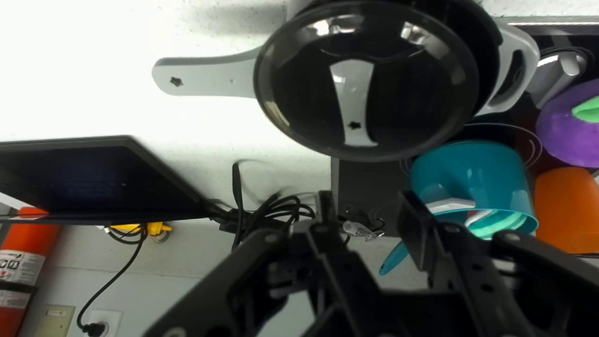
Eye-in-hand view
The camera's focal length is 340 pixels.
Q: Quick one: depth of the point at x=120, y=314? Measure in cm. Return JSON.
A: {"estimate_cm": 64.8}
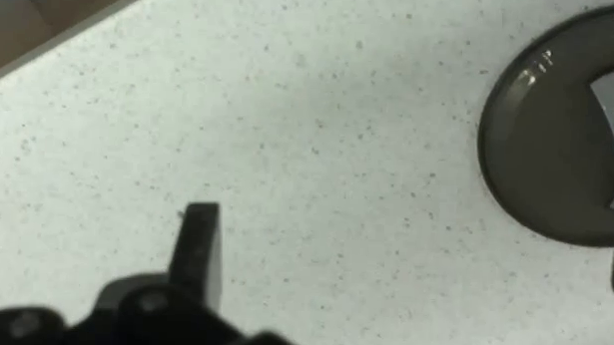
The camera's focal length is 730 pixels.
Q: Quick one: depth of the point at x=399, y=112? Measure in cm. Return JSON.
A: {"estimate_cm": 30.9}
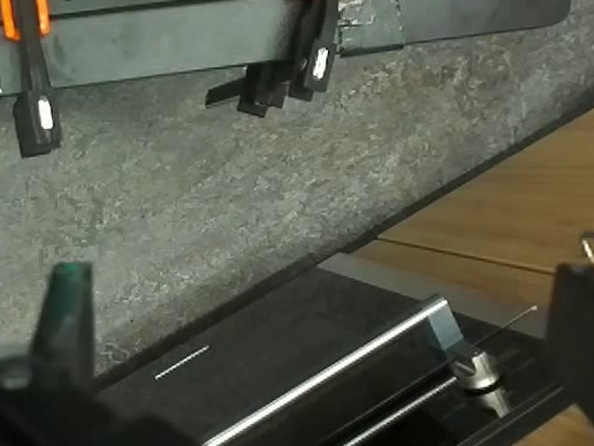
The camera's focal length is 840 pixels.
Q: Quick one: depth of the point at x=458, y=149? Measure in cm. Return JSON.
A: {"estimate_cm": 151.9}
